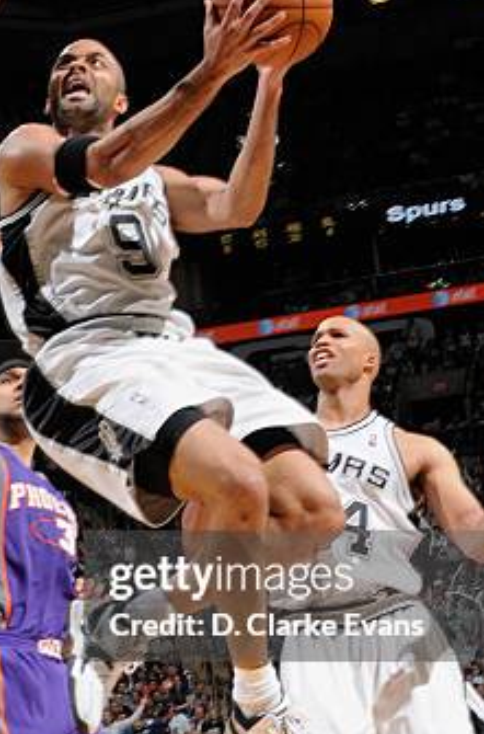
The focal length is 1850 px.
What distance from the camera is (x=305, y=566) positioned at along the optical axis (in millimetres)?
5420

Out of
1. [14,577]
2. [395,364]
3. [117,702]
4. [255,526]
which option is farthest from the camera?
[395,364]

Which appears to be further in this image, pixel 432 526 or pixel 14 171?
pixel 432 526

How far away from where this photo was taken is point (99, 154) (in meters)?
4.46

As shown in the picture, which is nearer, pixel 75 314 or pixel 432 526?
pixel 75 314

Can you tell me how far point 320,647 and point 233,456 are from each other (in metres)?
1.68

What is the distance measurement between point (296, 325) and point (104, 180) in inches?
833

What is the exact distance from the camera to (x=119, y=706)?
17.1 meters

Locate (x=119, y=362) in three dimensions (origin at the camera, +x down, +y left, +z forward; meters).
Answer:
(-0.01, 0.32, 4.82)

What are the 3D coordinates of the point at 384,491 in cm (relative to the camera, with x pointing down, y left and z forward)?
(41, -47, 615)

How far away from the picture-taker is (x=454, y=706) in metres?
5.90

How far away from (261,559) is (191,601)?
0.44 m

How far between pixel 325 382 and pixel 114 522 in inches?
633

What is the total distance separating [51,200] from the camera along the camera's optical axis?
16.3 feet

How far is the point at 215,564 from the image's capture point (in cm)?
466

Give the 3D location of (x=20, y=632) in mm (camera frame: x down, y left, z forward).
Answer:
(848, 708, 5910)

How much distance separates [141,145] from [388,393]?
21901 mm

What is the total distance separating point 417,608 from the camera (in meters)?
6.02

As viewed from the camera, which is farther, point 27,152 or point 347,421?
point 347,421

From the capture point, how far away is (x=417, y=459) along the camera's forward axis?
245 inches

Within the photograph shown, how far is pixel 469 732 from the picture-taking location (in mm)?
5855

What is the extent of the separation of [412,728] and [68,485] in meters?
16.9

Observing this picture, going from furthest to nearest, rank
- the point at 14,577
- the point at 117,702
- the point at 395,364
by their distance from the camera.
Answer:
the point at 395,364, the point at 117,702, the point at 14,577
